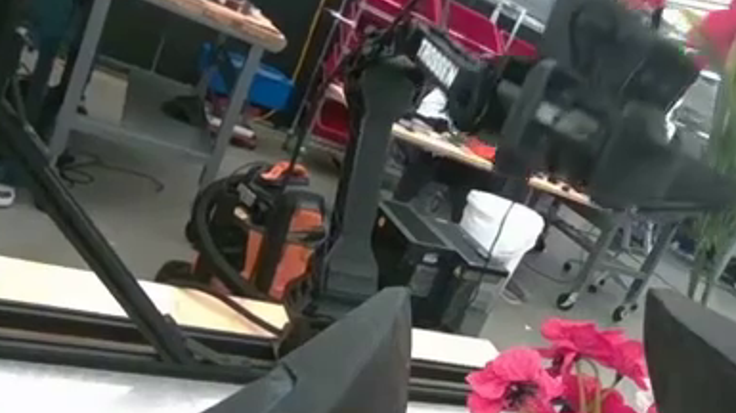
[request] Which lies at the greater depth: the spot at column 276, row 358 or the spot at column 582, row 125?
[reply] the spot at column 276, row 358
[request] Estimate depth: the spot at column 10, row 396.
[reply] 0.575 m
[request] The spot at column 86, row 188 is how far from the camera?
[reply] 2.895 m
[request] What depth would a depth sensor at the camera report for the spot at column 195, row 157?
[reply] 2.773 m
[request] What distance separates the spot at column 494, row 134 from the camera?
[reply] 0.485 m
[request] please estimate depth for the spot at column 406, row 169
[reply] 3.590 m
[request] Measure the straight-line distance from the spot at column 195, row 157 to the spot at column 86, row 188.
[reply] 0.515 m
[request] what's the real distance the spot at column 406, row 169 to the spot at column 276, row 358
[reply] 2.889 m
